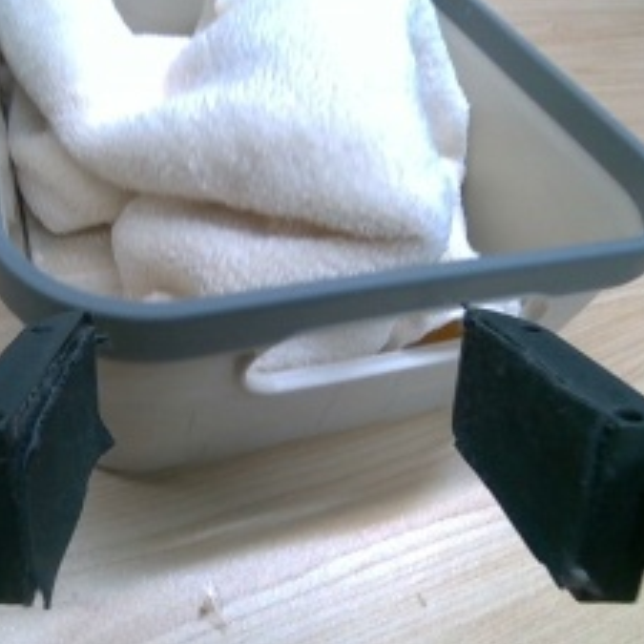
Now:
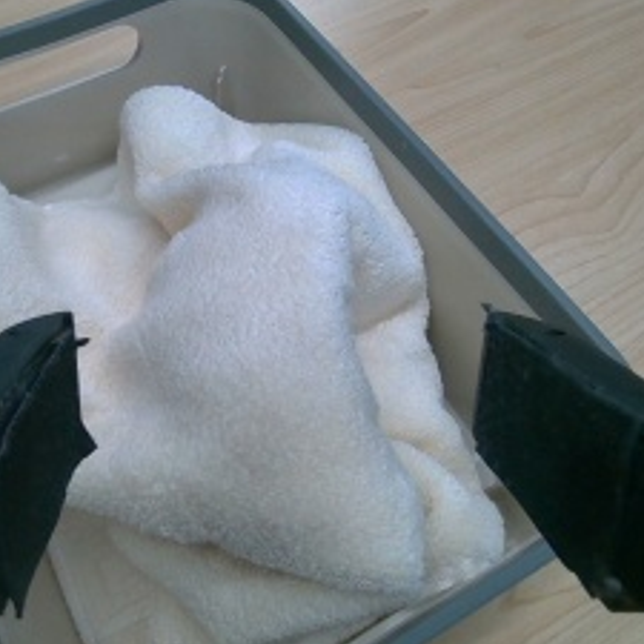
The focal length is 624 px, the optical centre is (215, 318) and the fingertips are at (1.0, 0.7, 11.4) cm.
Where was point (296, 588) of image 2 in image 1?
[309, 246]
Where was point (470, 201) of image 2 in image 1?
[542, 61]
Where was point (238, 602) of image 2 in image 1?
[246, 252]
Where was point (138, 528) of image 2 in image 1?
[160, 180]
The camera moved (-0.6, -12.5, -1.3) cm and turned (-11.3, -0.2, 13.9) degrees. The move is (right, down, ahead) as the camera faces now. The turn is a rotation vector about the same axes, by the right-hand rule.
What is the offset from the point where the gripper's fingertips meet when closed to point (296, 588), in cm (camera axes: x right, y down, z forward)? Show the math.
In image 1: (309, 246)
Lens distortion: small
Without the rotation = (309, 246) rotated by (11.3, 0.2, -13.9) degrees = (279, 96)
Shift in y = 96 − 588 = -492 px
Pixels from centre = 96 − 318 = -222 px
Depth = (focal length × move down − pixels from centre × move ahead) ÷ shift = (624 × (-12.5) − (-222) × (-1.3)) ÷ (-492) = (-7800 − 288.6) ÷ (-492) = -8088.6 ÷ (-492) = 16.4 cm
Right of the camera = (x − centre x) × depth ÷ focal length = (296 − 215) × 16.4 ÷ 624 = 2.1 cm
Down from the camera = (y − centre y) × depth ÷ focal length = (588 − 318) × 16.4 ÷ 624 = 7.1 cm
Offset = (right, down, depth) − fingertips = (2.1, 7.1, 16.4) − (1.0, 0.7, 11.4) = (1.1, 6.4, 5.0) cm
Between the fingers? no
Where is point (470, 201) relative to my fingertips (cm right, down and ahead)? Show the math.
In image 1: (542, 61)
Lens distortion: small
Without the rotation = (542, 61) rotated by (11.3, 0.2, -13.9) degrees = (489, -182)
Shift in y = -182 − 201 = -383 px
Pixels from centre = -182 − 318 = -500 px
Depth = (focal length × move down − pixels from centre × move ahead) ÷ shift = (624 × (-12.5) − (-500) × (-1.3)) ÷ (-383) = (-7800 − 650) ÷ (-383) = -8450 ÷ (-383) = 22.1 cm
Right of the camera = (x − centre x) × depth ÷ focal length = (470 − 215) × 22.1 ÷ 624 = 9.0 cm
Down from the camera = (y − centre y) × depth ÷ focal length = (201 − 318) × 22.1 ÷ 624 = -4.1 cm
Offset = (right, down, depth) − fingertips = (9.0, -4.1, 22.1) − (1.0, 0.7, 11.4) = (8.0, -4.8, 10.7) cm
Between the fingers? no
